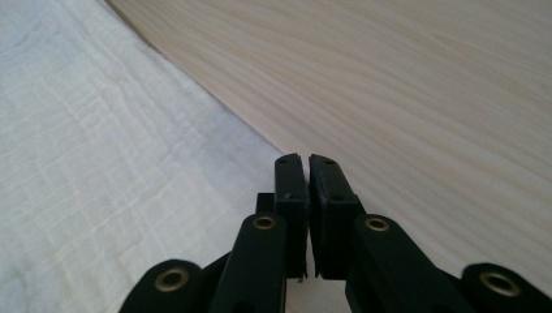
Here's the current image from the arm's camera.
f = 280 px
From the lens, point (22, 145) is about 162 millimeters away.
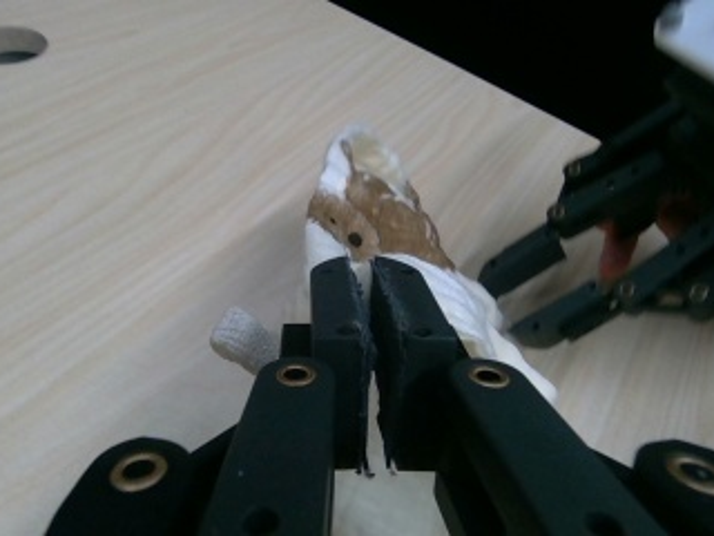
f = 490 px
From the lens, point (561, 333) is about 207 millimeters away.
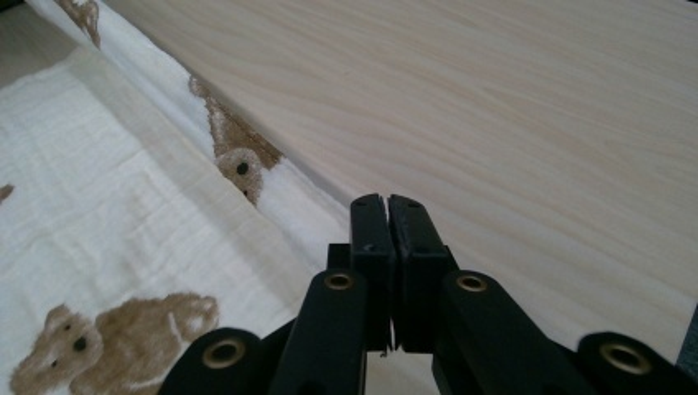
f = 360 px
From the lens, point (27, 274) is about 173 millimeters away.
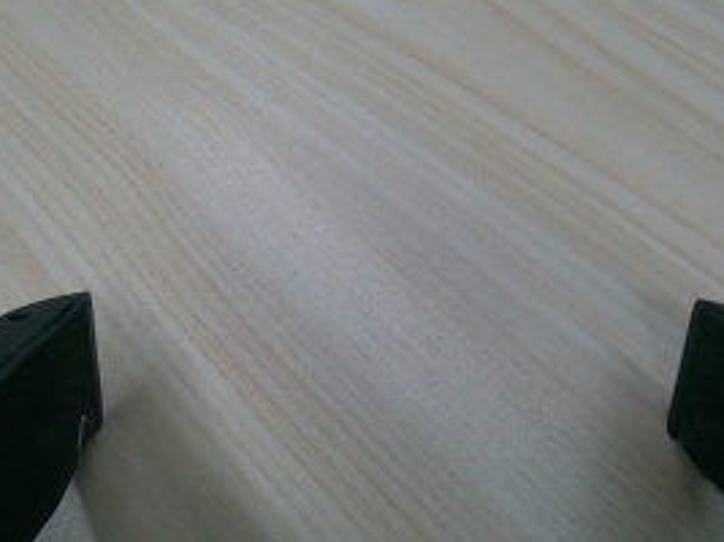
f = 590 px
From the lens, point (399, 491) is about 92 millimeters away.
